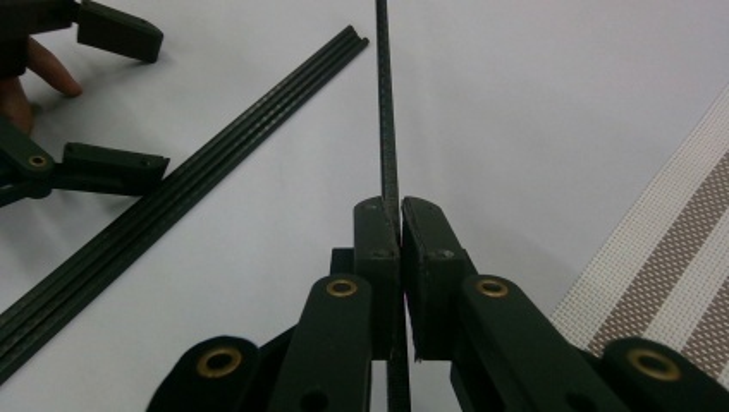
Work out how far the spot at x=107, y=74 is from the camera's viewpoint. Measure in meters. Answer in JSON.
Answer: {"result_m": 0.23}
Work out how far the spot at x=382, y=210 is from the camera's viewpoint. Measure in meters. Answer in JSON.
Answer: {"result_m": 0.10}
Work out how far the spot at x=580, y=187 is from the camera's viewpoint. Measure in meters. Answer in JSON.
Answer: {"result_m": 0.16}
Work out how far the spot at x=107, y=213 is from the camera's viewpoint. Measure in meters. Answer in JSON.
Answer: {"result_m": 0.18}
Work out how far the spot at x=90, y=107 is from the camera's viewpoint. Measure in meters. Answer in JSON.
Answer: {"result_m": 0.22}
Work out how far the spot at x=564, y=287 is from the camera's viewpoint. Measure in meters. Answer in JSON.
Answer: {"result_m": 0.14}
